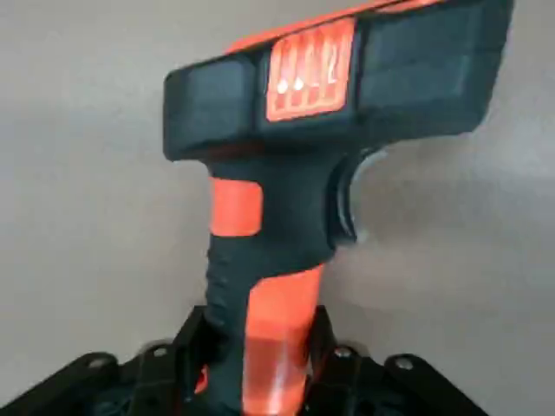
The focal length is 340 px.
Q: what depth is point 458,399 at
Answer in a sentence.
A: The estimated depth of point 458,399 from the camera is 85 mm.
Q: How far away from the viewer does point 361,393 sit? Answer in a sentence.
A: The depth of point 361,393 is 94 mm.
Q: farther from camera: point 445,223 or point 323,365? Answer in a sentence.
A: Of the pair point 445,223 and point 323,365, the one farther out is point 445,223.
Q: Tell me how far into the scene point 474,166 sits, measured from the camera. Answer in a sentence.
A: From the lens, point 474,166 is about 142 mm away.
